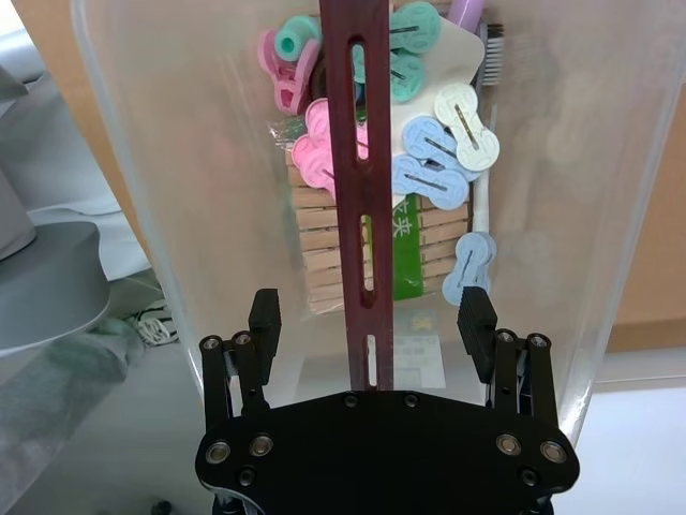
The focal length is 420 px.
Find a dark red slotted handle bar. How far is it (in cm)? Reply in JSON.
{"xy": [351, 21], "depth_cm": 10.9}
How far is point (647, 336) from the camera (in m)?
0.355
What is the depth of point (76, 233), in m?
0.403
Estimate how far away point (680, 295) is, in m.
0.332
